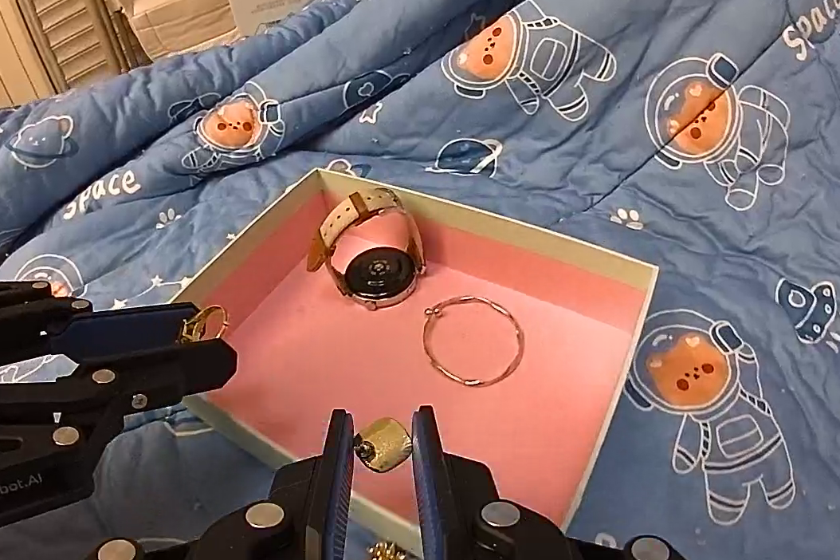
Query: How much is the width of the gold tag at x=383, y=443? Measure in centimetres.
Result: 1.4
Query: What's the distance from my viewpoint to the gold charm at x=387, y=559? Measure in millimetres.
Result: 174
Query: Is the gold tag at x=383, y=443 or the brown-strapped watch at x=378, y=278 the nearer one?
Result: gold tag
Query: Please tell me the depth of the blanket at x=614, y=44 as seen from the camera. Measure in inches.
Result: 9.7
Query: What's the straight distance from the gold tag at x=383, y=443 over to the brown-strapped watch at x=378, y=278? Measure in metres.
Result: 0.156
